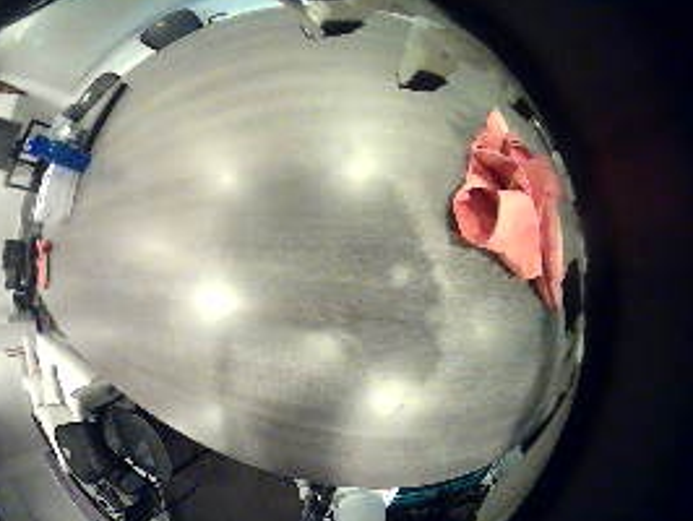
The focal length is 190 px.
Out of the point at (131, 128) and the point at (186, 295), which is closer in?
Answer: point at (186, 295)
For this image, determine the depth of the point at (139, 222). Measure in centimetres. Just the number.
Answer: 19.6
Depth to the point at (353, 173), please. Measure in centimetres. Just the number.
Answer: 23.8
